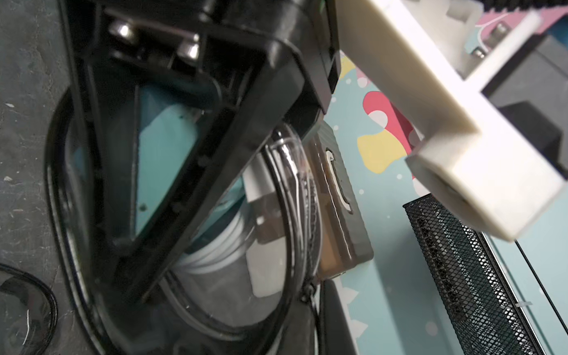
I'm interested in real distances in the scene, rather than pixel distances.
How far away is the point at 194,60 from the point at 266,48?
0.063ft

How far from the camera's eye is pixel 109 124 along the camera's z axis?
0.08 meters

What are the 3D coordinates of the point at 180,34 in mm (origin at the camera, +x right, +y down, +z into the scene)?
(-24, -32, 65)

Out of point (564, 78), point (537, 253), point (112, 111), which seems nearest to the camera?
point (564, 78)

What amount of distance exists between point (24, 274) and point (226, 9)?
0.34 m

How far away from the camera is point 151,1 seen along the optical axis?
0.215 ft

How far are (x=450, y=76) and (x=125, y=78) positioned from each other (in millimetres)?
93

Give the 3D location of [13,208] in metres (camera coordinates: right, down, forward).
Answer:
(-0.263, 0.027, 0.301)

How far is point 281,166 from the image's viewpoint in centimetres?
8.9

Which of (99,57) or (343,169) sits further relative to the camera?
(343,169)

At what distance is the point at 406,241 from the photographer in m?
0.59

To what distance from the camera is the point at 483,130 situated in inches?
2.56

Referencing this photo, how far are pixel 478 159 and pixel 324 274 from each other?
18.33 inches

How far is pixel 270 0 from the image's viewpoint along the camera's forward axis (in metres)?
0.06

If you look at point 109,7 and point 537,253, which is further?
point 537,253

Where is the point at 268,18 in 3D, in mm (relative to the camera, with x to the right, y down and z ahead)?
(-3, -33, 59)

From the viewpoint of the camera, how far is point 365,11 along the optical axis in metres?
0.07

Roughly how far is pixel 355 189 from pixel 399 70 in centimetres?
61.6

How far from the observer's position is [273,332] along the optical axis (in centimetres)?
9.1

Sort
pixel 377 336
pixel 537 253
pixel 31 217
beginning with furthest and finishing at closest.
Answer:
pixel 377 336 → pixel 537 253 → pixel 31 217

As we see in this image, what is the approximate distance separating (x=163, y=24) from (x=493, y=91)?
8.4cm

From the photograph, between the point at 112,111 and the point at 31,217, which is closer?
the point at 112,111

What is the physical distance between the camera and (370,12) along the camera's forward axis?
70 mm
